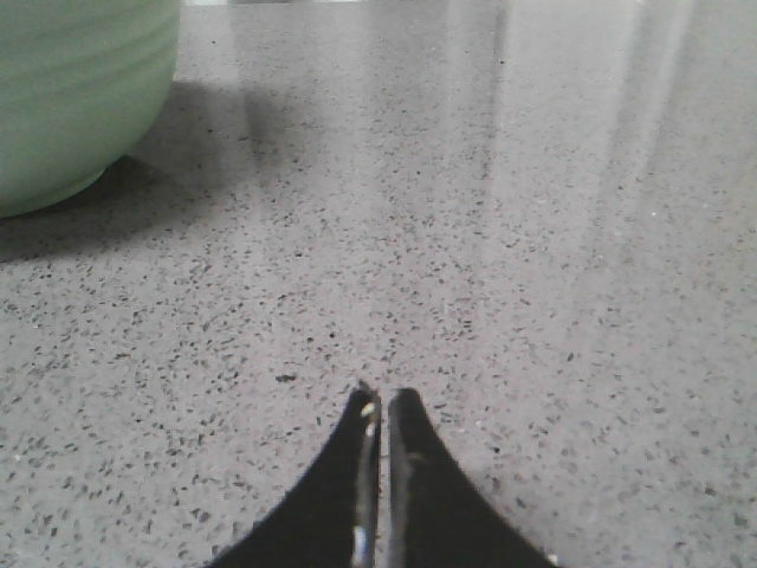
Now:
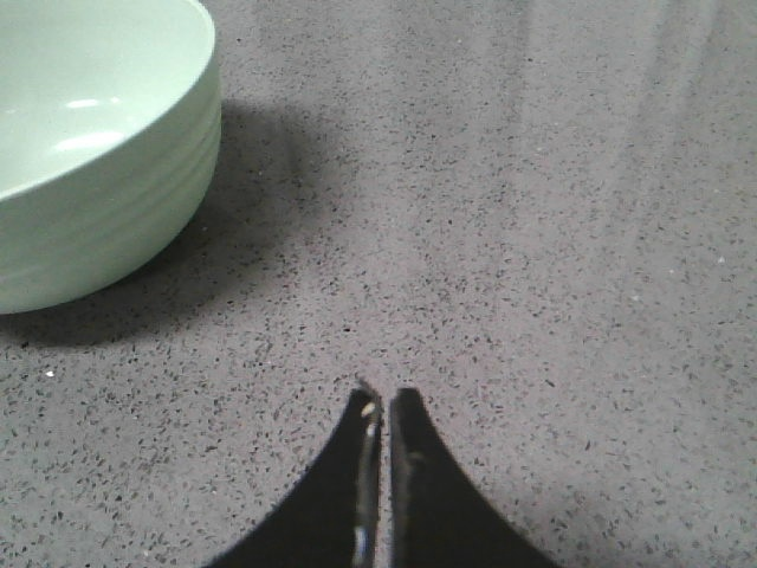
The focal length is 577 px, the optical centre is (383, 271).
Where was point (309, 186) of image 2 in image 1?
[270, 143]
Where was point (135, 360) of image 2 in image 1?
[48, 276]
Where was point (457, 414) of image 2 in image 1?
[419, 329]
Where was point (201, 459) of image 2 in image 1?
[108, 366]
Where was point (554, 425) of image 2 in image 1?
[531, 339]
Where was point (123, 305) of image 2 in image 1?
[45, 230]
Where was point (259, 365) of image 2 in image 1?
[193, 283]
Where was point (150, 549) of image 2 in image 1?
[25, 454]
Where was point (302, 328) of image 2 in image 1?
[247, 253]
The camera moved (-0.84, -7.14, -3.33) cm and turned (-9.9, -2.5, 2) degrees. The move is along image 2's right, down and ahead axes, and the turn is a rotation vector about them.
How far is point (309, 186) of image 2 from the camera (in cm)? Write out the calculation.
In image 1: (270, 143)
Lens distortion: small
With the camera's turn undone = (270, 143) rotated by (9.9, 2.5, -2) degrees = (284, 38)
Disparity in y = 38 − 186 = -148 px
Pixels from centre = 38 − 271 = -233 px
Depth = (focal length × move down − pixels from centre × move ahead) ÷ disparity = (577 × (-7.14) − (-233) × (-3.33)) ÷ (-148) = (-4119.78 − 775.89) ÷ (-148) = -4895.67 ÷ (-148) = 33.1 cm
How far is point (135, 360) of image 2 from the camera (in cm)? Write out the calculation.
In image 1: (48, 276)
Lens distortion: small
With the camera's turn undone = (48, 276) rotated by (9.9, 2.5, -2) degrees = (76, 188)
Disparity in y = 188 − 360 = -172 px
Pixels from centre = 188 − 271 = -83 px
Depth = (focal length × move down − pixels from centre × move ahead) ÷ disparity = (577 × (-7.14) − (-83) × (-3.33)) ÷ (-172) = (-4119.78 − 276.39) ÷ (-172) = -4396.17 ÷ (-172) = 25.6 cm
